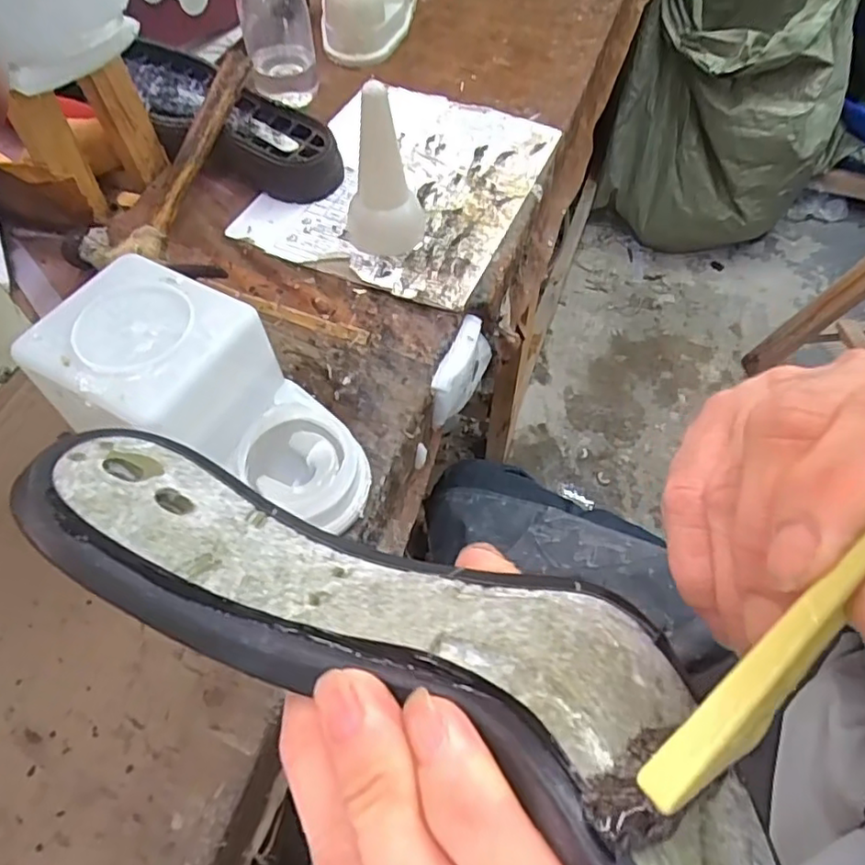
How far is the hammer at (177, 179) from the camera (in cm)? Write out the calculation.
Opposite edges: (246, 55), (83, 265)
Real span across the view ~ 24.1 cm
Span in the image = sqrt((246 - 83)**2 + (265 - 55)**2) = 266 px
Focal length ~ 620 px
Depth = focal length * real span / span in the image = 620 * 24.1 / 266 = 56.2 cm
